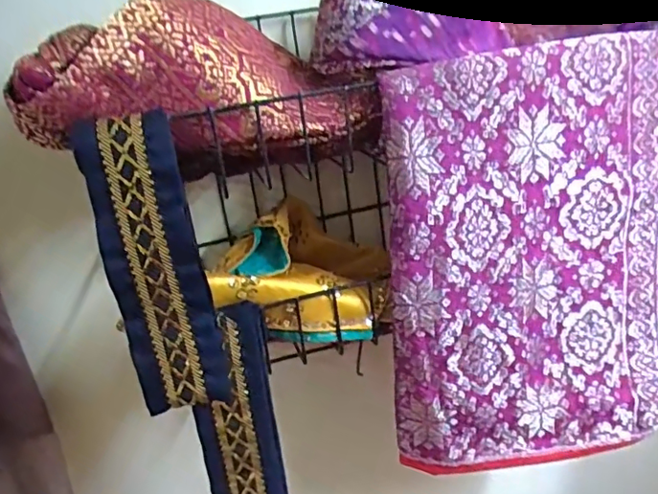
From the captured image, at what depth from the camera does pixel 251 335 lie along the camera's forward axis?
1.132 ft

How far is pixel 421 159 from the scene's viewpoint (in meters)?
0.345

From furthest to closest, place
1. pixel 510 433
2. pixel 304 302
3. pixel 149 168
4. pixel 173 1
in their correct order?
pixel 510 433
pixel 304 302
pixel 173 1
pixel 149 168

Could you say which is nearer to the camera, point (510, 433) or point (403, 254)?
point (403, 254)

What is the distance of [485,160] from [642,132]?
0.114 metres

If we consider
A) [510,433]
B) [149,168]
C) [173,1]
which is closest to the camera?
[149,168]

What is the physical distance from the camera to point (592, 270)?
400mm

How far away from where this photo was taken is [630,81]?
1.222ft

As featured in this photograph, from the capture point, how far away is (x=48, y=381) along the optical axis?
0.420 meters

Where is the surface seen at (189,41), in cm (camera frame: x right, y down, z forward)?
(-8.1, -11.8, 31.5)

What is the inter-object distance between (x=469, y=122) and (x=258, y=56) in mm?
138

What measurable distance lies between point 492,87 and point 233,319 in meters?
0.218

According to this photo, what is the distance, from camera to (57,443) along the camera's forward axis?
0.422 meters

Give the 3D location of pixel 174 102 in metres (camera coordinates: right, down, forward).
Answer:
(-0.089, -0.084, 0.317)

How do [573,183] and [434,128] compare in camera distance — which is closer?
[434,128]

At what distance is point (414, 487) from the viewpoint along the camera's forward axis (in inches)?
24.45

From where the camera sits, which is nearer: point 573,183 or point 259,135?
point 259,135

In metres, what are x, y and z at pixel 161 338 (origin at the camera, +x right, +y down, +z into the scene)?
(-0.096, 0.053, 0.312)

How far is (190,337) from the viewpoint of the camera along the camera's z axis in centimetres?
31.7

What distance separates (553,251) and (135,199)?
27.8 cm

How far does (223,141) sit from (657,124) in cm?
28.9

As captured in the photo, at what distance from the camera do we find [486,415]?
0.408 meters

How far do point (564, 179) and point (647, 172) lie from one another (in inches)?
2.44
